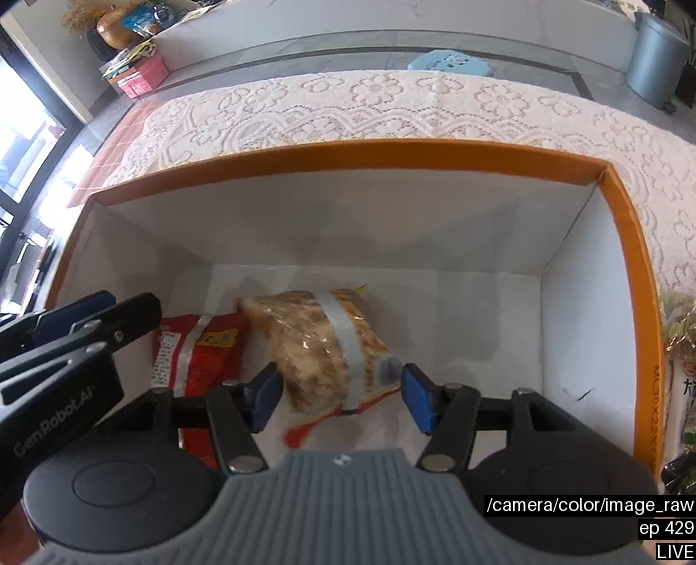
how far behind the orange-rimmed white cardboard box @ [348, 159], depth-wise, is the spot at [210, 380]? About 6.1 centimeters.
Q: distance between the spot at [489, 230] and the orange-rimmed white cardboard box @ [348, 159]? About 8.2 centimeters.
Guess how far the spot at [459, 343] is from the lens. About 19.1 centimeters.
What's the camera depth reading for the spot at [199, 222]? About 18.6 centimeters.
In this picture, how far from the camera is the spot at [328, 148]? About 12.4 centimeters.
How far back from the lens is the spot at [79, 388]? About 6.5 centimeters.
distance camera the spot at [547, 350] About 17.1 centimeters.
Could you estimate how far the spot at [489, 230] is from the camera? About 15.5 centimeters.
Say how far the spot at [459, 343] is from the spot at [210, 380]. About 15.7 centimeters.
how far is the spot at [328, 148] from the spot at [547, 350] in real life About 16.9 centimeters.
